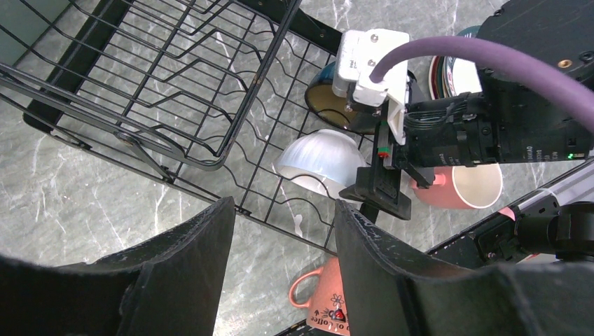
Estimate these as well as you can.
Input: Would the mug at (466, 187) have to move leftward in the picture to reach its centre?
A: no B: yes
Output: B
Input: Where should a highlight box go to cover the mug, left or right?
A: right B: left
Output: A
